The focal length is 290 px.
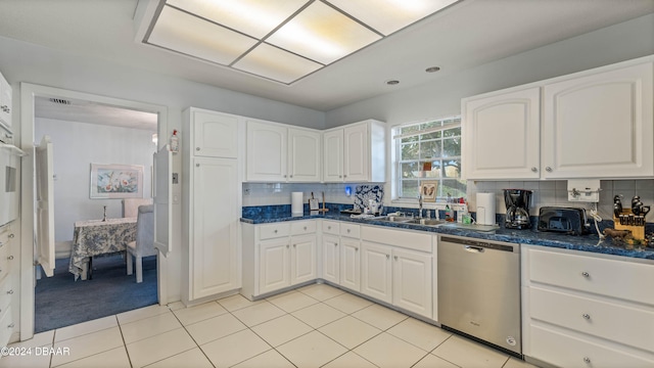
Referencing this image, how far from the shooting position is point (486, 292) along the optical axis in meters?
2.29

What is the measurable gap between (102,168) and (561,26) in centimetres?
712

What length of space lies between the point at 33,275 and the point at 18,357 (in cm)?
68

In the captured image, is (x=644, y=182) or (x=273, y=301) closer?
(x=644, y=182)

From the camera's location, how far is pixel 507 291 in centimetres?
219

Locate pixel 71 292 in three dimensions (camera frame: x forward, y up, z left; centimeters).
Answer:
(354, -131, 308)

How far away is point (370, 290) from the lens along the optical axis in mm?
3188

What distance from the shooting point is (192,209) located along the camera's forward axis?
313 centimetres

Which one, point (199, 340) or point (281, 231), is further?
point (281, 231)

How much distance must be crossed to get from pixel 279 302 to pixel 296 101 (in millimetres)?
2699

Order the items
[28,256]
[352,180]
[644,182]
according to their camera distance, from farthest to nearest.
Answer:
[352,180], [28,256], [644,182]

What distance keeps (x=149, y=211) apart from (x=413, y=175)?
358cm

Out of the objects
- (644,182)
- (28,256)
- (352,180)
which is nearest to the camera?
(644,182)

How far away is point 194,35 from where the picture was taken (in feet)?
7.17

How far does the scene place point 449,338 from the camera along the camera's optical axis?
2.45 m

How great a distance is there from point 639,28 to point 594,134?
0.92 meters

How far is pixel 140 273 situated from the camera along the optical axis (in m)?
3.96

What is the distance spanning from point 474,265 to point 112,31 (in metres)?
3.44

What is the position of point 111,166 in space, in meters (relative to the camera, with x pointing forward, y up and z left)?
(5.82, 0.35, 4.26)

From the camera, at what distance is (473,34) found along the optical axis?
2350mm

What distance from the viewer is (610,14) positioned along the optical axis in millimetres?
2123

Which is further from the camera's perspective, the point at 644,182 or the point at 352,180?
the point at 352,180

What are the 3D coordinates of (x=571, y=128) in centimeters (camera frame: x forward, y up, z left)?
(215, 41, -179)
